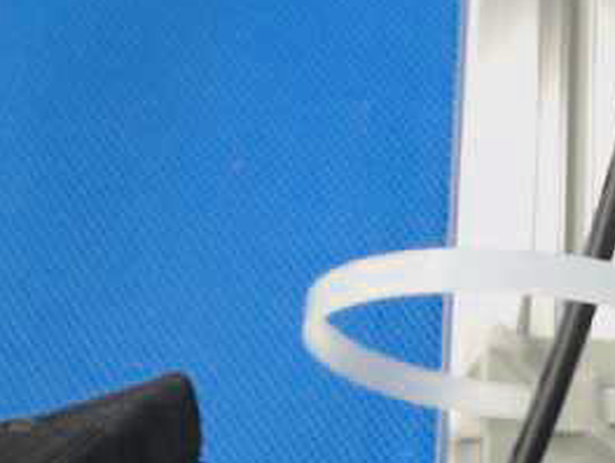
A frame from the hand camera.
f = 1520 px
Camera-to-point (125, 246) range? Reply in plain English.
Its depth is about 23.4 cm.

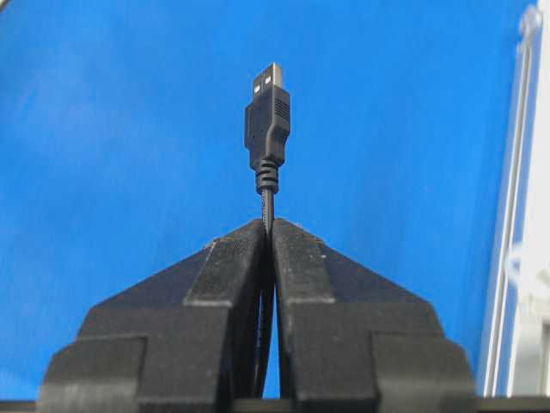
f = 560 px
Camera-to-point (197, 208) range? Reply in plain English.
Its depth is about 24.0 cm.

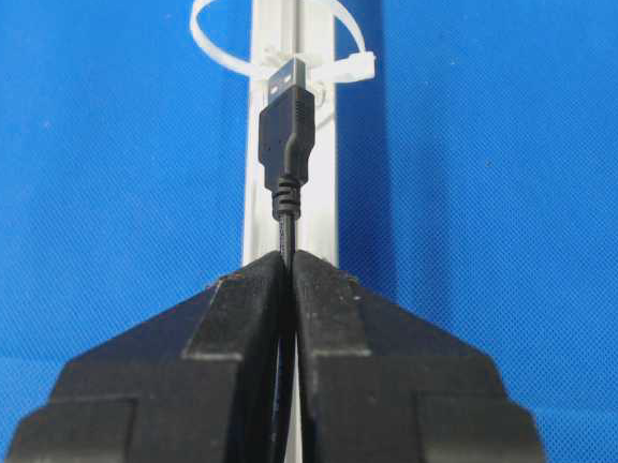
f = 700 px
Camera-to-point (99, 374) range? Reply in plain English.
Its depth is about 8.7 cm.

